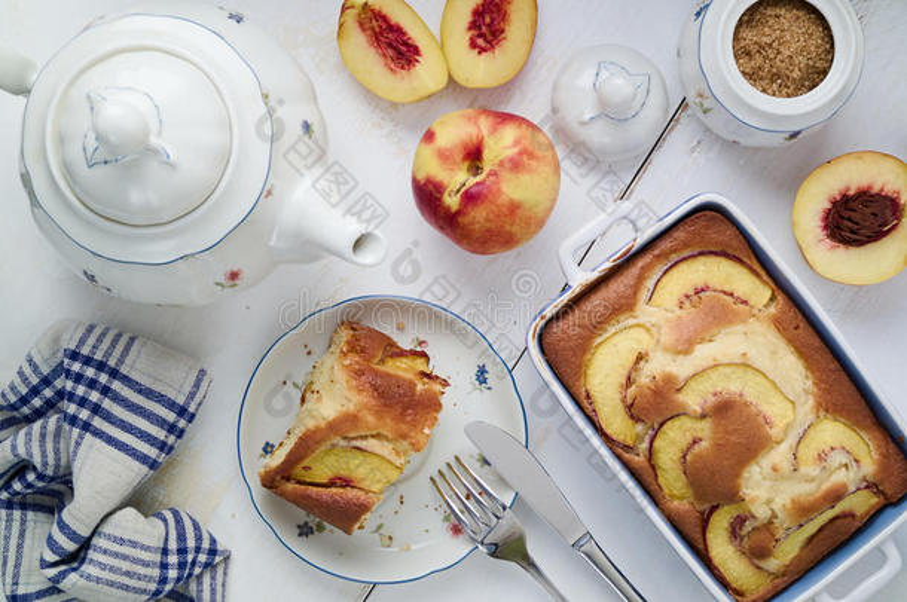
Tell me how far into the scene the white plate sits, measured from the camera. (in cm) Digits only. 71.2
Depth of the slice of cake at column 356, row 427 from the viewer? (in cm) Digits only. 66.3
Say whether the spot at pixel column 656, row 498 is located less than 30 cm from the camera that shot this. True or false? false
